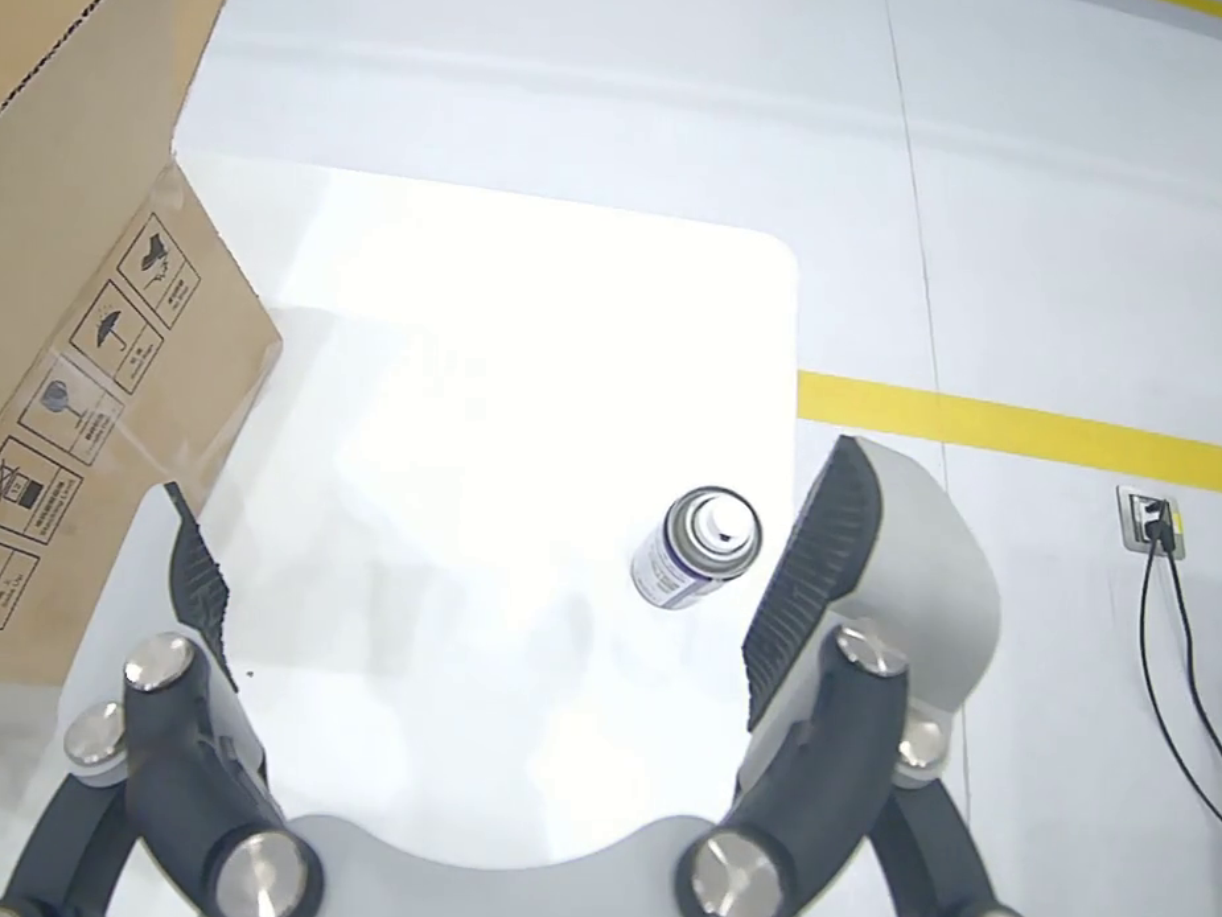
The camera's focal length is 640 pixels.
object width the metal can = 40mm
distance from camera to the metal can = 279mm
